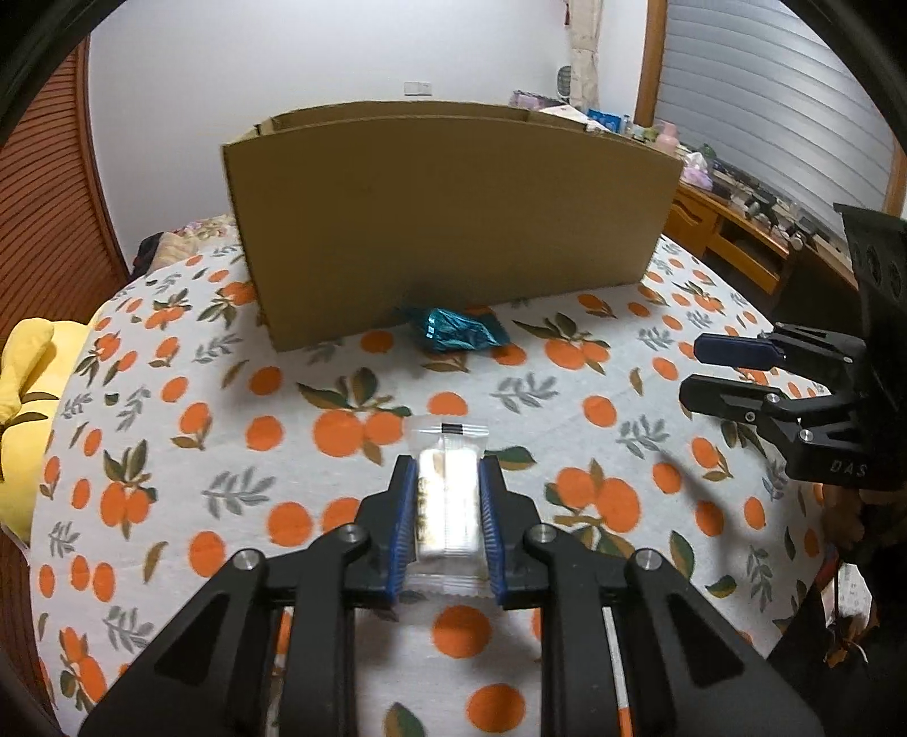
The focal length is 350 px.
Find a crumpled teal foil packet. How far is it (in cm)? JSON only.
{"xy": [460, 332], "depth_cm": 18.8}
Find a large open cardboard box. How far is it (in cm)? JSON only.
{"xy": [448, 221], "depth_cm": 17.0}
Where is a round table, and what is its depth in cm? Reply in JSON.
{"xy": [170, 431], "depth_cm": 14.3}
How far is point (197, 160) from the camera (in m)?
1.226
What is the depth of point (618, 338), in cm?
22.0
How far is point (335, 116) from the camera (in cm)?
26.8
